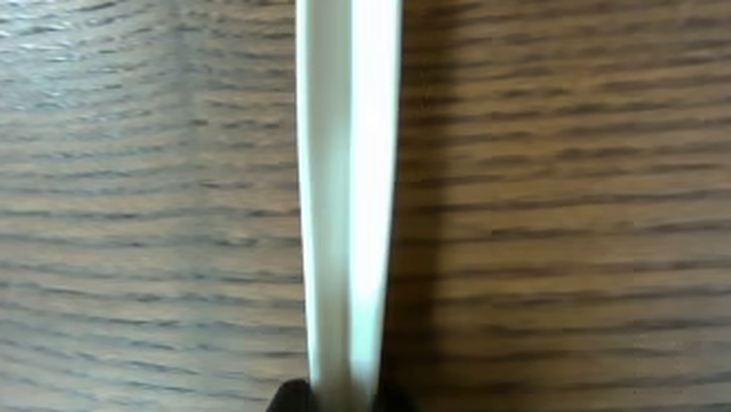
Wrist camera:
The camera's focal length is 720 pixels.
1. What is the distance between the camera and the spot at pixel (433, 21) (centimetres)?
around 8.1 cm
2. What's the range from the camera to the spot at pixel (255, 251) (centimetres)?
around 9.6 cm
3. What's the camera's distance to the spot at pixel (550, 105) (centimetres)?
around 8.1 cm
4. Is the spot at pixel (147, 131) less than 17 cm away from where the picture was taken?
yes
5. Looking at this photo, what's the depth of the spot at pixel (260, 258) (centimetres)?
around 9.6 cm
